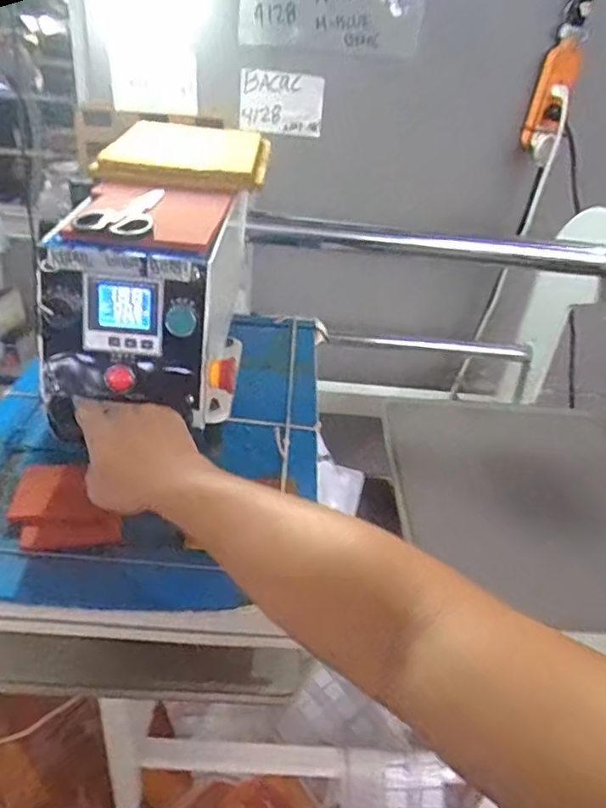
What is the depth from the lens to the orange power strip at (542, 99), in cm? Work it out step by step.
Opposite edges: (569, 37), (532, 148)
Physical span across the line of sight ≈ 20.6 cm
Apparent span = √((569 − 532)² + (148 − 37)²) = 117 px
Focal length ≈ 600 px
Depth = focal length × physical span ÷ apparent span = 600 × 20.6 ÷ 117 = 105.6 cm
